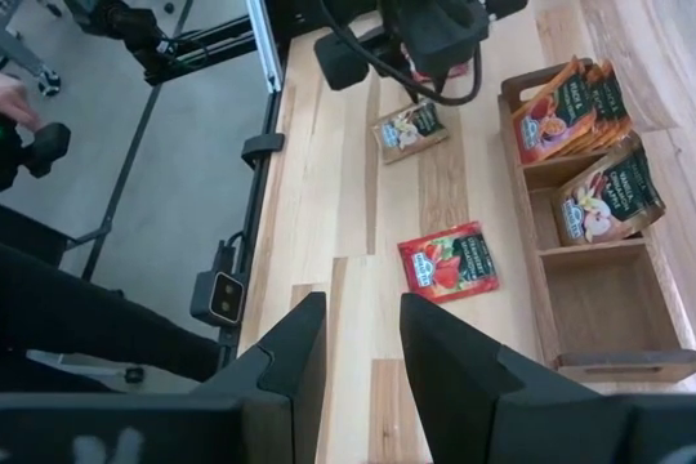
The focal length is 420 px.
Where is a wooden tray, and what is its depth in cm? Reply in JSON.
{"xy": [615, 333], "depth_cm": 29.3}
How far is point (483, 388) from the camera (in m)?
0.061
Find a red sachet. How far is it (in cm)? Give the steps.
Position in the image: (446, 258)
Edges: (408, 278), (489, 253)
Span in pixels = √((489 - 408)² + (278 - 253)²) = 85 px
Actual span ≈ 7.3 cm
Depth = focal length · actual span / span in pixels = 420 · 7.3 / 85 = 36.1 cm
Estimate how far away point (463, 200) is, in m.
0.395
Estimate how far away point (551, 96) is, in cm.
33.9
